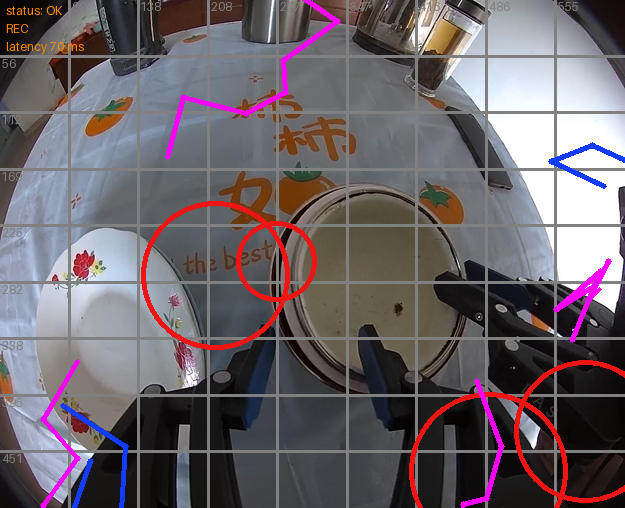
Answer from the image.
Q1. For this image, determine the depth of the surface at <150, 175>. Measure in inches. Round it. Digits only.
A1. 7

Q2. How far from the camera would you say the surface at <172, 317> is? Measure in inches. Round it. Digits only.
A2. 5

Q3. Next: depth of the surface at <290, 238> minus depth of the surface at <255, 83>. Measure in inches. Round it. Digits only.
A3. -5

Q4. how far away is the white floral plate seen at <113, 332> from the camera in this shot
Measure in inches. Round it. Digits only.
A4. 5

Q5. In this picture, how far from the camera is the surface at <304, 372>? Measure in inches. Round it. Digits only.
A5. 7

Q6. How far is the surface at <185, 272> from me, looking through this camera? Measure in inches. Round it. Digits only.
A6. 7

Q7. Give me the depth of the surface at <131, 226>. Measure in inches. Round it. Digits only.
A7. 7

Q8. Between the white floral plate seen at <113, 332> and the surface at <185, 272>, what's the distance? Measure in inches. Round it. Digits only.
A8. 3

